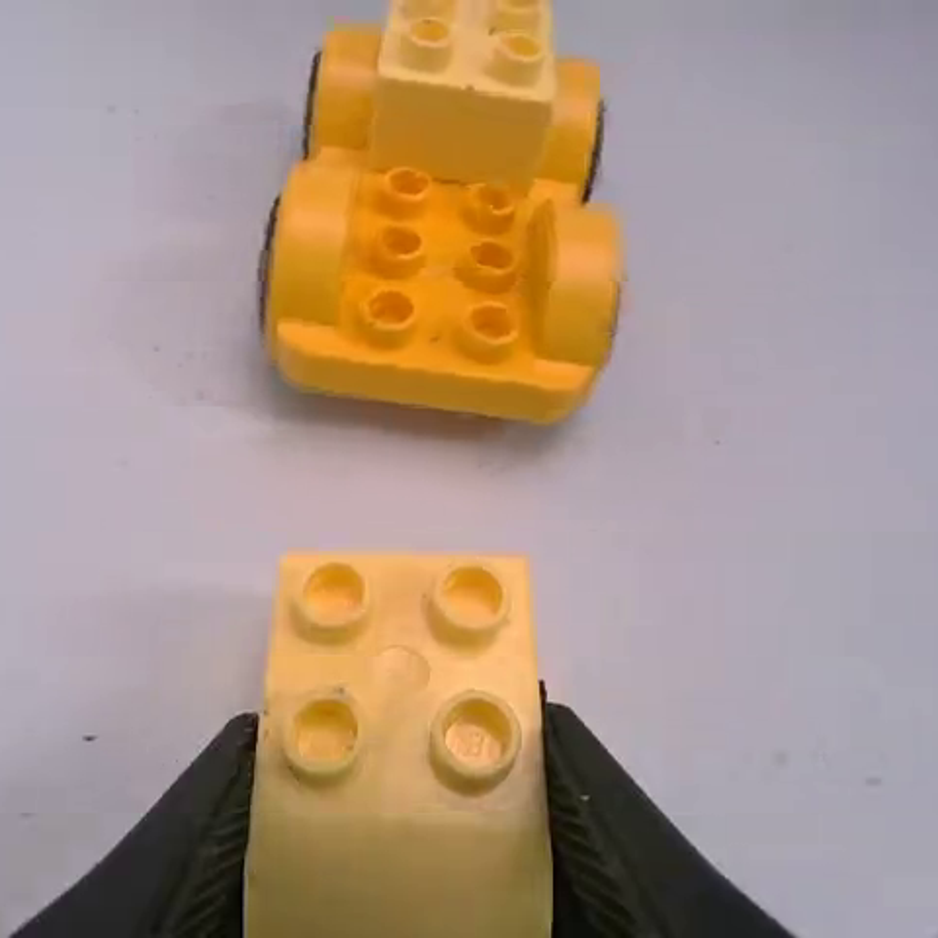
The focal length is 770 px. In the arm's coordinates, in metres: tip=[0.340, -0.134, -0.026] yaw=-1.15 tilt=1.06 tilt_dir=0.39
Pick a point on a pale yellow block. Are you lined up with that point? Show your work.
Pale yellow block: pixel (403, 677)
Going straight down, the gripper lands at: (401, 753)
Error right in the image ≈ 0.000 m
Error up in the image ≈ 0.007 m
Image right, in the arm's axes = (cos(yaw), sin(yaw)) = (cos(-1.15), sin(-1.15)) = (0.408, -0.913)
Image up, in the arm's axes = (-sin(yaw), cos(yaw)) = (0.913, 0.408)
Move = error right * image right + error up * image up = 0.000 * (0.408, -0.913) + 0.007 * (0.913, 0.408) = (0.006, 0.003) m
Goal = tip + move = (0.340, -0.134) + (0.006, 0.003) = (0.346, -0.131) m
Length of the move = sqrt(0.006^2 + 0.003^2) = 0.007 m
Lined up (within 0.02 m)? 0.007 < 0.02, so yes
